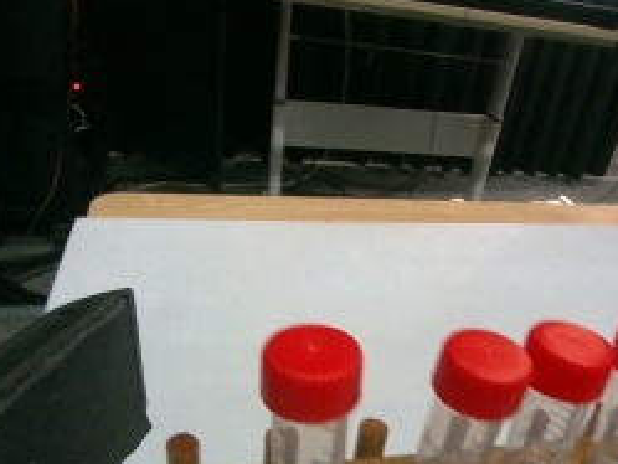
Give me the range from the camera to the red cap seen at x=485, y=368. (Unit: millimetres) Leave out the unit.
109
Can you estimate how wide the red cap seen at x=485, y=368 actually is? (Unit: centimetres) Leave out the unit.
1.7
